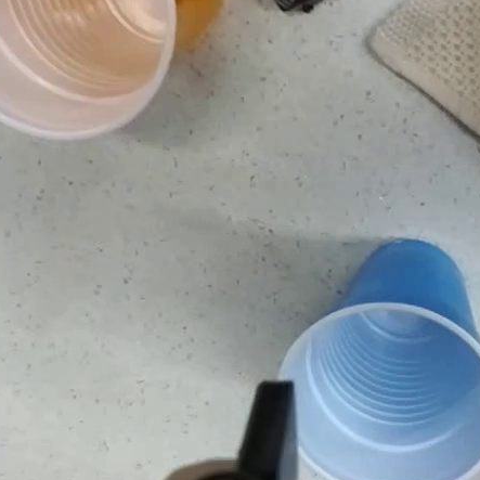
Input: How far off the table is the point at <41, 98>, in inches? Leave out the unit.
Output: 4.2
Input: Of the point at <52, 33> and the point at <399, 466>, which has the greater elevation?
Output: point at <399, 466>
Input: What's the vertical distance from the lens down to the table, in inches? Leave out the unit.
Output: 15.2
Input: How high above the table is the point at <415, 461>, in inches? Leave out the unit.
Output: 4.1
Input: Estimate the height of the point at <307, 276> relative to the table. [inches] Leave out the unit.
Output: 0.0
